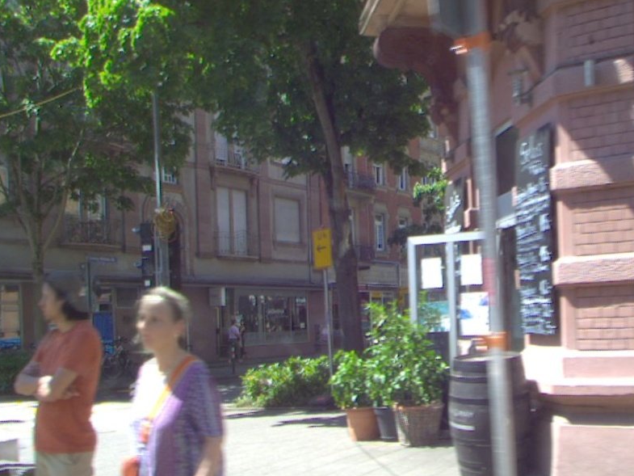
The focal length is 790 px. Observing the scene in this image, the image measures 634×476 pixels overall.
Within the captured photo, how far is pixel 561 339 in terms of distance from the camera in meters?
5.93

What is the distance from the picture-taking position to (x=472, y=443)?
19.5 feet

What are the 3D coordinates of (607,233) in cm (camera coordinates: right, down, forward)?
(218, -4, 577)

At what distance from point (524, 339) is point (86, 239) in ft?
81.6

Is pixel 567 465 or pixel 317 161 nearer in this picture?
pixel 567 465

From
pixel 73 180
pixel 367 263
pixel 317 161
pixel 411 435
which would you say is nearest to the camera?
pixel 411 435

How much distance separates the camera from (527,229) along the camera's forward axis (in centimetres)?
627

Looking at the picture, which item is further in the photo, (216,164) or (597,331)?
(216,164)

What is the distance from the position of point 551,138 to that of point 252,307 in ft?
99.4

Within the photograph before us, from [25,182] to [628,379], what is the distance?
1997 cm

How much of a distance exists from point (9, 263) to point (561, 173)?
78.5 feet

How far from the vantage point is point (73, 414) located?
162 inches

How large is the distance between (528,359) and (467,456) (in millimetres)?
942

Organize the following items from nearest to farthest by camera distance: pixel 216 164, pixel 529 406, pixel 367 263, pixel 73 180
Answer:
1. pixel 529 406
2. pixel 73 180
3. pixel 216 164
4. pixel 367 263

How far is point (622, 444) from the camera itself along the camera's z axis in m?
5.47

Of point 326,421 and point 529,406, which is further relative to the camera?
point 326,421

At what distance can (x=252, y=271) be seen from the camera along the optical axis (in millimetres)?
35572

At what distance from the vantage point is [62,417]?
13.5ft

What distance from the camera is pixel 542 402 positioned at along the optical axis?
19.6 feet

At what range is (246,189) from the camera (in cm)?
3592

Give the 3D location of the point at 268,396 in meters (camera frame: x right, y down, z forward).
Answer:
(-0.89, 2.85, 14.80)

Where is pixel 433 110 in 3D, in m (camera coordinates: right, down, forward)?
(0.39, -0.40, 2.64)

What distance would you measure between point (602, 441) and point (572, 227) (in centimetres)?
158
